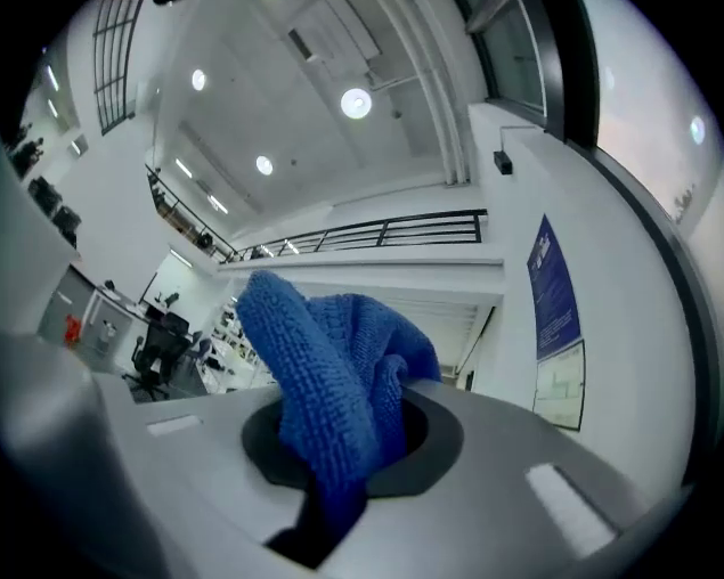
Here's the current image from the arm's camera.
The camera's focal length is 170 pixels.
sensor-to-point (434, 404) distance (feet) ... 0.2
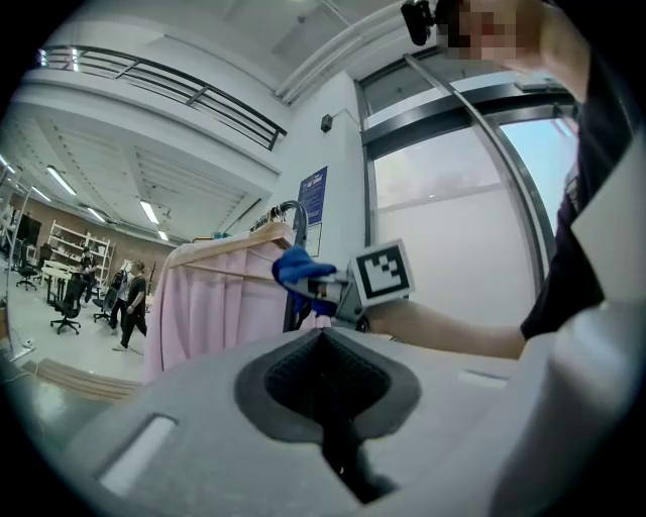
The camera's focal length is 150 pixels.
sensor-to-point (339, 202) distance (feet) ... 2.8
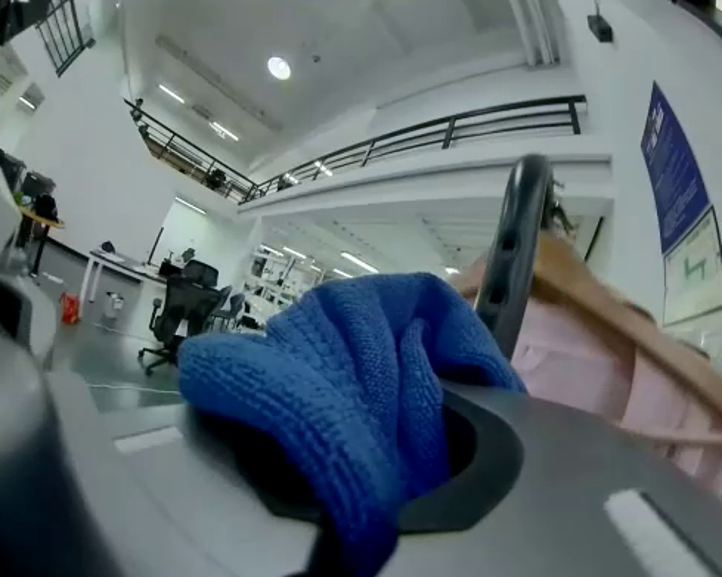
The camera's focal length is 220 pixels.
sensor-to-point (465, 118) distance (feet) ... 6.2
